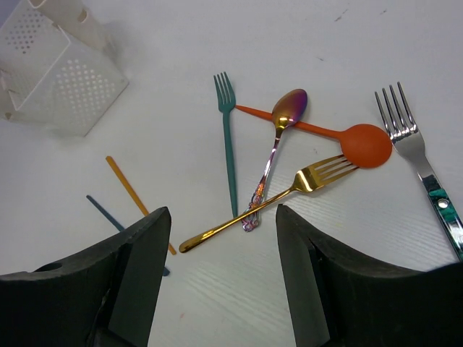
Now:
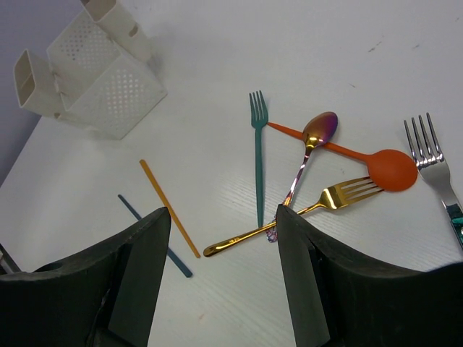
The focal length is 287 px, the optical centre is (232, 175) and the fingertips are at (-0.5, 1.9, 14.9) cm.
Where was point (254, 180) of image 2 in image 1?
[226, 168]
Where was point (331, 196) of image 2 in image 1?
[306, 179]
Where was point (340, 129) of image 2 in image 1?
[310, 106]
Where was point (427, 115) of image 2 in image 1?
[398, 84]
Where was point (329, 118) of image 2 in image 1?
[298, 95]
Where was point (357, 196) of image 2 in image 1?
[332, 176]
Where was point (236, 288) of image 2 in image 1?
[216, 283]
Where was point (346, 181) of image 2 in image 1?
[319, 161]
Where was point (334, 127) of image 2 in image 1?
[304, 105]
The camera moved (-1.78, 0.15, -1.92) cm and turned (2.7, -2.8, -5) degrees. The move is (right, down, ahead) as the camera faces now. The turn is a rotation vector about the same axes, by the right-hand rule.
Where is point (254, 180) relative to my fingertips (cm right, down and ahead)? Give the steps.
Same point in image 1: (226, 168)
Lens distortion: small
Without the rotation = (226, 168) rotated by (-2.7, 2.8, 5) degrees = (240, 182)
Shift in x = 240 - 254 = -14 px
Pixels from centre = 240 - 232 = 8 px
Depth = (focal length · move right - pixels from centre · move ahead) / shift = (287 · (-1.78) - 8 · (-1.92)) / (-14) = (-510.86 - (-15.36)) / (-14) = -495.5 / (-14) = 35.4 cm
Right of the camera = (x - centre x) · depth / focal length = (254 - 232) · 35.4 / 287 = 2.7 cm
Down from the camera = (y - centre y) · depth / focal length = (180 - 175) · 35.4 / 287 = 0.6 cm
Offset = (right, down, depth) - fingertips = (2.7, 0.6, 35.4) - (-0.5, 1.9, 14.9) = (3.2, -1.3, 20.5) cm
Between the fingers? no
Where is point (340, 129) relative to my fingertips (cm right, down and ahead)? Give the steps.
Same point in image 1: (310, 106)
Lens distortion: small
Without the rotation = (310, 106) rotated by (-2.7, 2.8, 5) degrees = (330, 127)
Shift in x = 330 - 340 = -10 px
Pixels from centre = 330 - 232 = 98 px
Depth = (focal length · move right - pixels from centre · move ahead) / shift = (287 · (-1.78) - 98 · (-1.92)) / (-10) = (-510.86 - (-188.16)) / (-10) = -322.7 / (-10) = 32.3 cm
Right of the camera = (x - centre x) · depth / focal length = (340 - 232) · 32.3 / 287 = 12.2 cm
Down from the camera = (y - centre y) · depth / focal length = (129 - 175) · 32.3 / 287 = -5.2 cm
Offset = (right, down, depth) - fingertips = (12.2, -5.2, 32.3) - (-0.5, 1.9, 14.9) = (12.7, -7.1, 17.4) cm
Between the fingers? no
